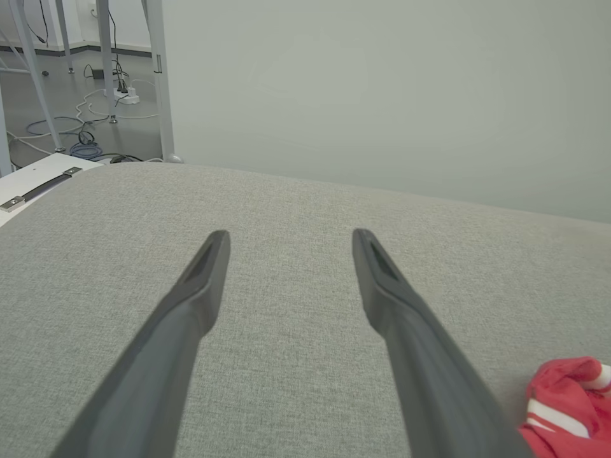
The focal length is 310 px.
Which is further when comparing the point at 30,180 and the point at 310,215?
the point at 30,180

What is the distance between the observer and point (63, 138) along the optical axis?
3.903 ft

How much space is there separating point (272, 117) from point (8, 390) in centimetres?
56.7

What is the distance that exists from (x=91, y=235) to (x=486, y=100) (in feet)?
2.158

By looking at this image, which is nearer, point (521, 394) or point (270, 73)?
point (521, 394)

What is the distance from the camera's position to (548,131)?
0.603 m

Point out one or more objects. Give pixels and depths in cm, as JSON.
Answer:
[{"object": "garment", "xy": [577, 407], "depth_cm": 19.1}]

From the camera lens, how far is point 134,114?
1.517 m

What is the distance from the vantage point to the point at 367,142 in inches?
25.09

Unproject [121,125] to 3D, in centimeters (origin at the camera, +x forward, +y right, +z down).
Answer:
(139.3, -88.5, -49.9)

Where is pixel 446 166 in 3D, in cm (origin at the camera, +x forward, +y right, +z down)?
(66.0, 28.9, -13.0)

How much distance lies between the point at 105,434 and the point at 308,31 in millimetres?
608

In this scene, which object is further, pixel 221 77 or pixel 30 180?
pixel 30 180

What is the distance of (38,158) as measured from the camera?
1.037 meters

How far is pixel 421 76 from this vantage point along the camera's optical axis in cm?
55.9

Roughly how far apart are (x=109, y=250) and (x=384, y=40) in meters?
0.532

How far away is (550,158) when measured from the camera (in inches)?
25.04

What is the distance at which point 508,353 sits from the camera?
9.98 inches
